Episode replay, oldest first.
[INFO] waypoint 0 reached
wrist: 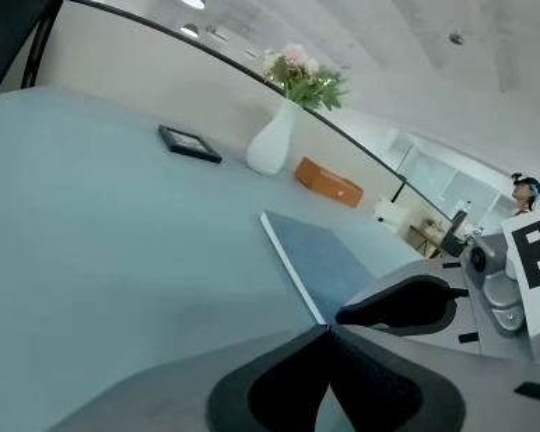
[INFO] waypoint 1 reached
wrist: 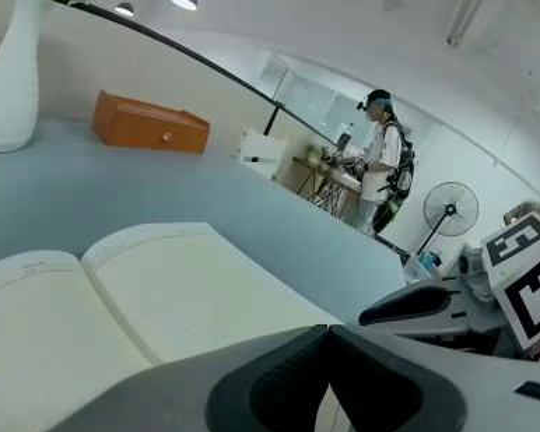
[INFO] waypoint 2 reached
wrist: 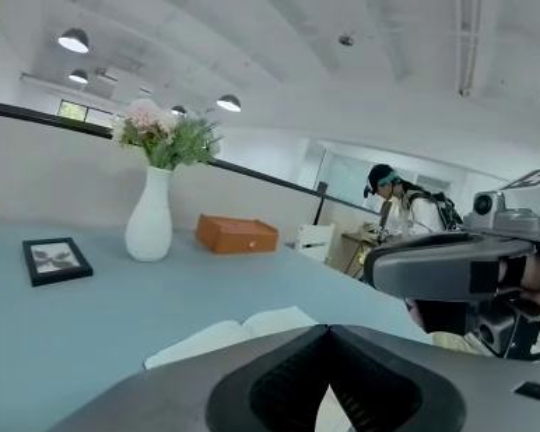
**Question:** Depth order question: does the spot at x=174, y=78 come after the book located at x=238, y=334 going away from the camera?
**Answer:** Yep.

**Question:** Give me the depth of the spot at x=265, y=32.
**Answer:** 3166 millimetres.

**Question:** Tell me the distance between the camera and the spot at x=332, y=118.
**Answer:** 3728 millimetres.

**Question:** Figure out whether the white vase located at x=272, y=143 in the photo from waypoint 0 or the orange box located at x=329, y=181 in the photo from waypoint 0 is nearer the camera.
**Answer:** The white vase.

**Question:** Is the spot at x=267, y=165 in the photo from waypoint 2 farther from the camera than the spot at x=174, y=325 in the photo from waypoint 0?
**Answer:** Yep.

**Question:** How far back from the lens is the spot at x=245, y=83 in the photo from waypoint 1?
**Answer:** 842 millimetres.

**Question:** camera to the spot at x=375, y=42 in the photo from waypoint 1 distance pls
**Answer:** 2464 millimetres.

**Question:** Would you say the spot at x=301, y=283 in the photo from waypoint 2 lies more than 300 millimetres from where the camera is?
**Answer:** Yep.

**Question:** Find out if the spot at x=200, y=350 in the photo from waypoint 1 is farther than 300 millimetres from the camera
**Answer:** Nope.

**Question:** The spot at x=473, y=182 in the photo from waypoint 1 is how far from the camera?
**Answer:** 2193 millimetres.

